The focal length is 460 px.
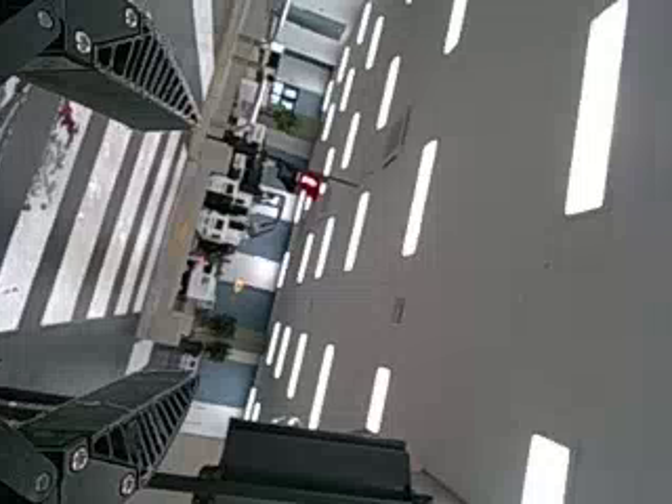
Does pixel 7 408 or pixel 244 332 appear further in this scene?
pixel 244 332

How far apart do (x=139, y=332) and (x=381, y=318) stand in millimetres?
3267

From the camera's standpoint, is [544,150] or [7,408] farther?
[544,150]

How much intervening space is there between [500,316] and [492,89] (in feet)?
6.389

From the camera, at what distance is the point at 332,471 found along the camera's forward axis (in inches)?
63.84

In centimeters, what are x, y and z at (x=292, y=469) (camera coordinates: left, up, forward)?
(14.8, -75.7, 159.1)

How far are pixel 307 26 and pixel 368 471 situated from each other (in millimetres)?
12222

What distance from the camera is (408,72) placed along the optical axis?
6233 millimetres

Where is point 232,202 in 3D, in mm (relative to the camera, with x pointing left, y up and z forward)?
(2040, 979, 9132)

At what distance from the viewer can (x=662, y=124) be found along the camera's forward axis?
191.8cm

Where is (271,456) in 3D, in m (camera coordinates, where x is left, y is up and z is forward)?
(0.220, -0.713, 1.594)

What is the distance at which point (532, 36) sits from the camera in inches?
126.32

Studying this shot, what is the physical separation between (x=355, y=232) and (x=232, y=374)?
299.12 inches

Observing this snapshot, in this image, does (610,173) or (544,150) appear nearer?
(610,173)

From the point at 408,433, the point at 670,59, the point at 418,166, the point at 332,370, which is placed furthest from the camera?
the point at 332,370

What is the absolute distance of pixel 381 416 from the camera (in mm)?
4172

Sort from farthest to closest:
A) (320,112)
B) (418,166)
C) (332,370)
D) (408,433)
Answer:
(320,112) → (332,370) → (418,166) → (408,433)

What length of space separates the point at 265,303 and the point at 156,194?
793.3 centimetres

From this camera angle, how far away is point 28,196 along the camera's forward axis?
2.259 meters

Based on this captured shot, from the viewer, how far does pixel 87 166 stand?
2907mm

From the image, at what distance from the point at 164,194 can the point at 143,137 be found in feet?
5.243

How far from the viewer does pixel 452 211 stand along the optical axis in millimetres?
3779

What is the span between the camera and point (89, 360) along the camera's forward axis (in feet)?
13.284
